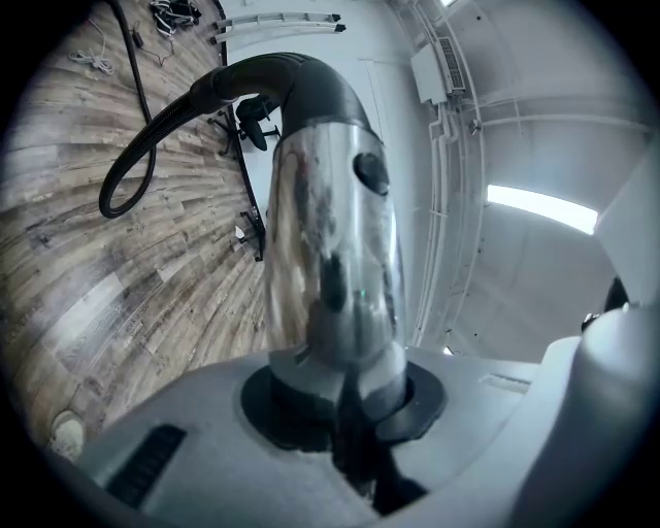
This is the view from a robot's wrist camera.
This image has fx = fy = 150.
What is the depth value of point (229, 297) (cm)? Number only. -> 116
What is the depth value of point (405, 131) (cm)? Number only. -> 189
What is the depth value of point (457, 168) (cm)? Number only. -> 188
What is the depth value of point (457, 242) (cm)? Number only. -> 242
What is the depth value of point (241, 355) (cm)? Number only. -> 107
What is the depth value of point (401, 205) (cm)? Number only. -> 246
